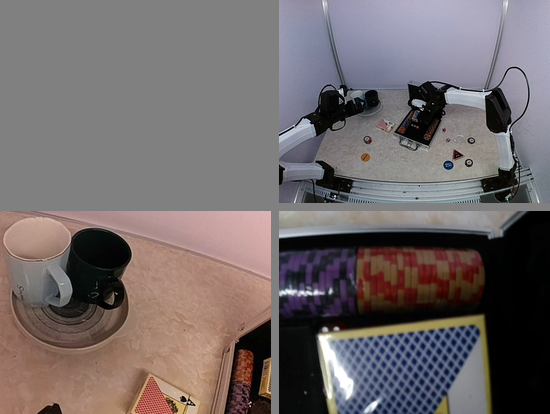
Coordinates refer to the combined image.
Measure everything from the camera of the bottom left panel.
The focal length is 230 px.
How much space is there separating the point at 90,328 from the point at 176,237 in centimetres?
34.2

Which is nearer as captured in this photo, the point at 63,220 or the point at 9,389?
the point at 9,389

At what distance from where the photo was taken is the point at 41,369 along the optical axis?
28.1 cm

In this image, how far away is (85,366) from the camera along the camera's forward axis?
30.6cm

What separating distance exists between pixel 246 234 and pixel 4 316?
57.0 centimetres

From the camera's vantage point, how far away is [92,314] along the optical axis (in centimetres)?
34.3

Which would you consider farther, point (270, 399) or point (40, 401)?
point (270, 399)

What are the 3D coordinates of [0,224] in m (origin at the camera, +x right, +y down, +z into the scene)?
(-0.282, -0.178, 0.391)

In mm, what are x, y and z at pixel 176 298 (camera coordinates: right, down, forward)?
(79, -28, 441)

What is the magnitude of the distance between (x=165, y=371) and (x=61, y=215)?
413mm

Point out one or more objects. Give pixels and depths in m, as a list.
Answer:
- beige marbled stone-look desk (4,364): 0.265 m

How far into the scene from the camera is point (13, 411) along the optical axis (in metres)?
0.237

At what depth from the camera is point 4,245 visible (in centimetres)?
22.0

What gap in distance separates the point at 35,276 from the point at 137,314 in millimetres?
193

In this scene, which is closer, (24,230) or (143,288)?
(24,230)

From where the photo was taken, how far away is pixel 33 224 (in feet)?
0.850

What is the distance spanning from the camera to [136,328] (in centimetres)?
37.1

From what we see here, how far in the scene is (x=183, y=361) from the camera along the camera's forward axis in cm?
36.5
